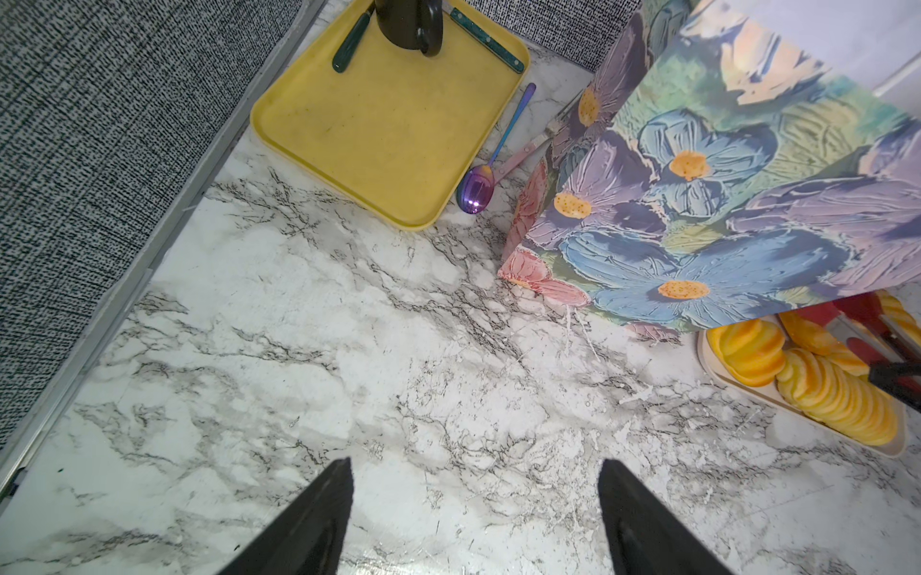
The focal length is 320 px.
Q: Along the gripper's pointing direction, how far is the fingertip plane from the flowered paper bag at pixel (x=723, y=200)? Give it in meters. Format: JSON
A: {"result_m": 0.118}
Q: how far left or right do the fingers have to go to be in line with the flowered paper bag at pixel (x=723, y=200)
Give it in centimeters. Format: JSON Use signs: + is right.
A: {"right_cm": 13.9}
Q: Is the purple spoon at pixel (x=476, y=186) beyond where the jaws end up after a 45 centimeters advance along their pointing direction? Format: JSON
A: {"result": false}
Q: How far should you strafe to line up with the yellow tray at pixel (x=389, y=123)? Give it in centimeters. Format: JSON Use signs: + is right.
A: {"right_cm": -9.4}
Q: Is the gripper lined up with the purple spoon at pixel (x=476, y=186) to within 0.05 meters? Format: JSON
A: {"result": true}
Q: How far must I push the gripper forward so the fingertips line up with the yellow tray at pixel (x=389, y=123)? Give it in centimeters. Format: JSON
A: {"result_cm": 35.4}
